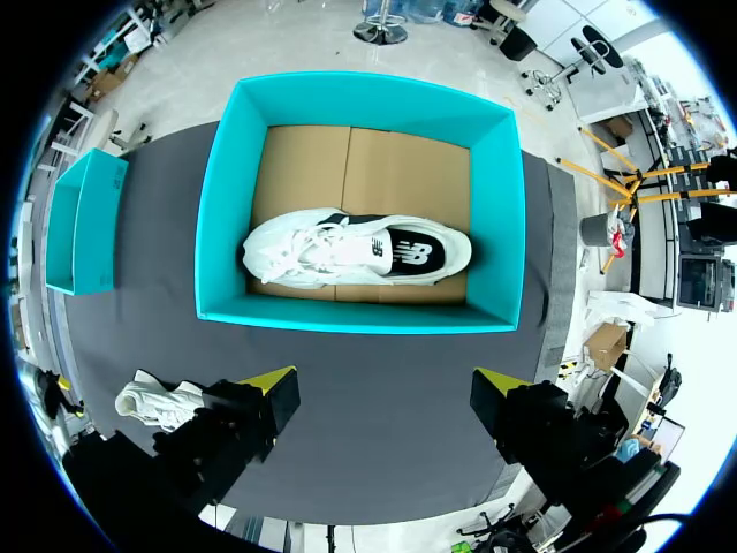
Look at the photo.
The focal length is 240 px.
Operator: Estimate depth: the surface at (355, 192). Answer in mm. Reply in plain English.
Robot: Roughly 346 mm from the viewpoint.
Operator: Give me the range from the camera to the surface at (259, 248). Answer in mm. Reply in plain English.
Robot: Estimated at 274 mm.
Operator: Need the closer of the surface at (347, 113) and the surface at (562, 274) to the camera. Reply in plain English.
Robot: The surface at (347, 113) is in front.
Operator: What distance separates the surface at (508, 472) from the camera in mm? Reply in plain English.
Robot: About 479 mm.
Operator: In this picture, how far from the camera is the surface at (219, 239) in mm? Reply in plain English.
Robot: Estimated at 236 mm.
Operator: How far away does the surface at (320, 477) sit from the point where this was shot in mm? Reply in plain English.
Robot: The depth is 388 mm.
